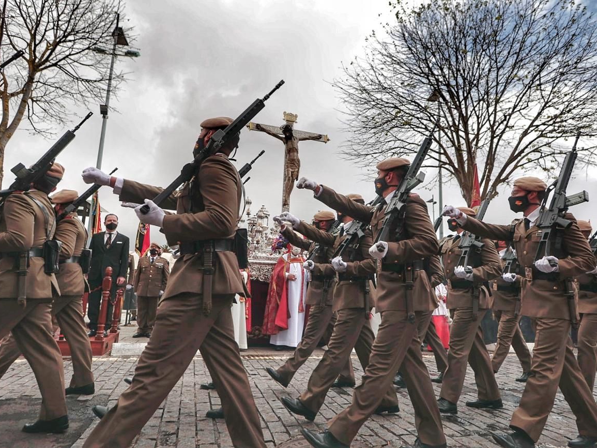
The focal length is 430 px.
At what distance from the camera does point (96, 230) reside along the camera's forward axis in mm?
12317

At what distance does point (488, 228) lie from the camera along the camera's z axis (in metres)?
4.41

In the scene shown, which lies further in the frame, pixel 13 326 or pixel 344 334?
pixel 344 334

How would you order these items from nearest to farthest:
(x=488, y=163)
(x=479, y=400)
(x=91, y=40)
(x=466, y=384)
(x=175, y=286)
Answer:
1. (x=175, y=286)
2. (x=479, y=400)
3. (x=466, y=384)
4. (x=91, y=40)
5. (x=488, y=163)

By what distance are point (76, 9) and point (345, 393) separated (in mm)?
12189

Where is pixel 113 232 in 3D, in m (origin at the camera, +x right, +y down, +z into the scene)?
(-4.07, 0.19, 9.48)

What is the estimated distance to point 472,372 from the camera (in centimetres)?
716

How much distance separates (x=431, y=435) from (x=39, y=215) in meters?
3.62

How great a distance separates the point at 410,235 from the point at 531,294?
4.19ft

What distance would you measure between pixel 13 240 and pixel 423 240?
10.6 feet

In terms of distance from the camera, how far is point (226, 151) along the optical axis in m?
3.00

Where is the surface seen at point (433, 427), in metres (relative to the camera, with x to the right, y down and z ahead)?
(0.99, 1.48, 3.10)

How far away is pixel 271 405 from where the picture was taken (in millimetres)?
4391

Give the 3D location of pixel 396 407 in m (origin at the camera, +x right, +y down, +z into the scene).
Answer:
(0.97, 1.83, 4.25)

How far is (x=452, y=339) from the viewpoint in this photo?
16.2ft

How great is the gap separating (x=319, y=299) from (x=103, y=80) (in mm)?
10828

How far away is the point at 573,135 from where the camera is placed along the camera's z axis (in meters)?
14.3

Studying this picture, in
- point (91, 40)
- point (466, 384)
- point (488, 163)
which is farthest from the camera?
point (488, 163)

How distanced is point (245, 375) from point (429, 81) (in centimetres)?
1428

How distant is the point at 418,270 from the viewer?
3572 millimetres

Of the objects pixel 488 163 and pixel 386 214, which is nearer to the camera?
pixel 386 214

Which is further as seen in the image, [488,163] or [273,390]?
[488,163]

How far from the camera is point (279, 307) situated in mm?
8561
